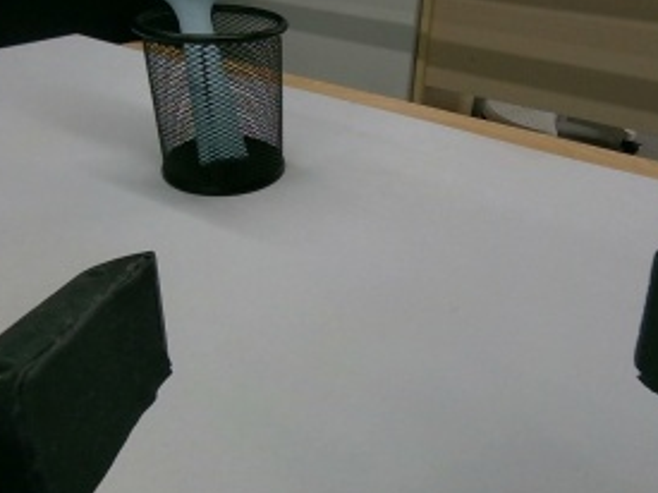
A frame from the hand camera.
**Question:** Which object lies further away from the lens, the spot at (135, 436) or the spot at (372, 63)?
**Answer:** The spot at (372, 63).

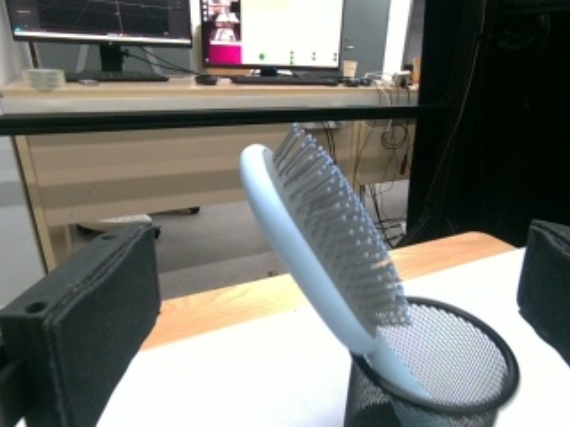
**Question:** Which object lies further away from the lens, the spot at (403, 56) or the spot at (250, 137)?
**Answer:** The spot at (403, 56).

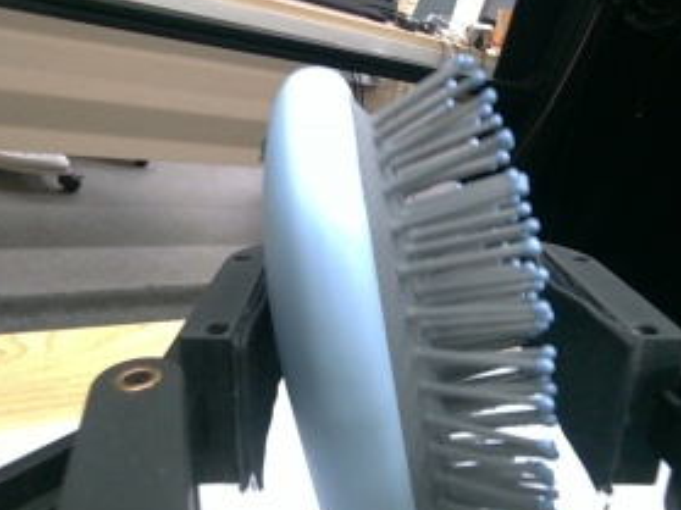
**Question:** Which object lies further away from the lens, the spot at (655, 164) or the spot at (172, 403)?
**Answer:** The spot at (655, 164).

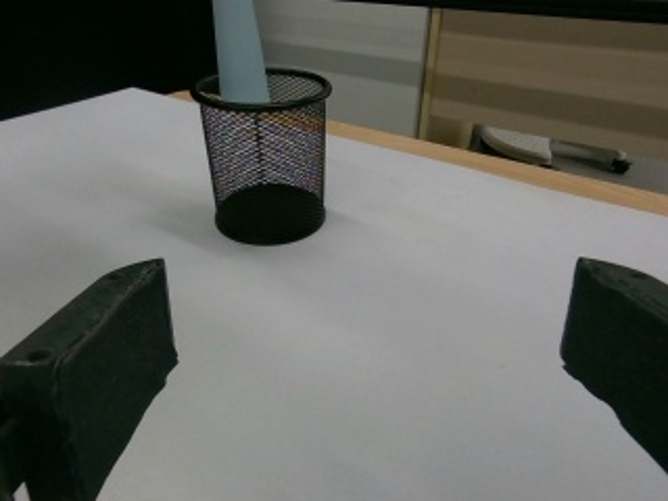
**Question:** Which object lies further away from the lens, the spot at (541, 337) or the spot at (17, 466)?
**Answer:** The spot at (541, 337).

